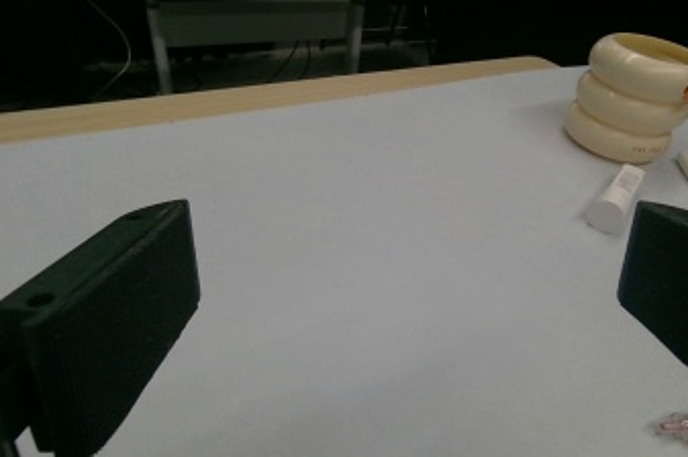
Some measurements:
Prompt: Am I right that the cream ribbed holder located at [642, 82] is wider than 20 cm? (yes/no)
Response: No

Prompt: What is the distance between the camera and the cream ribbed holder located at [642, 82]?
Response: Around 383 mm

